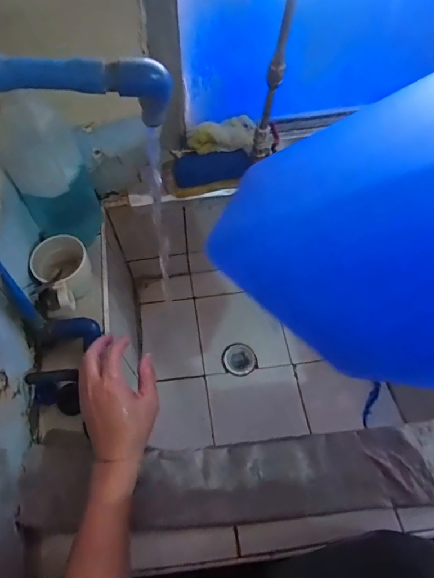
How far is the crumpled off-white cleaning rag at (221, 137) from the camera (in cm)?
77.3
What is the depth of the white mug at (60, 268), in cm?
65.6
